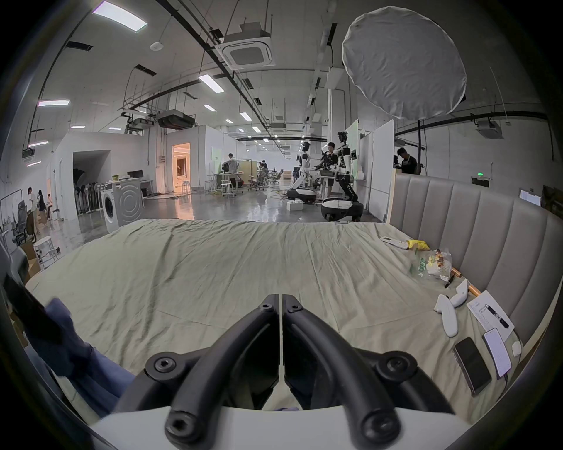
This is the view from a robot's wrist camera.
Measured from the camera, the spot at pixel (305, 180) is 173.9 inches away.
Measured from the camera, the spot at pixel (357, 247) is 26.5 inches away.
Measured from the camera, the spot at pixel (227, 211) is 138.3 inches away.
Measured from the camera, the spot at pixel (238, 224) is 37.6 inches away.
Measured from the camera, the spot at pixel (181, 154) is 247.1 inches away.
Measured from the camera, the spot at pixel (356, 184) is 145.7 inches away.
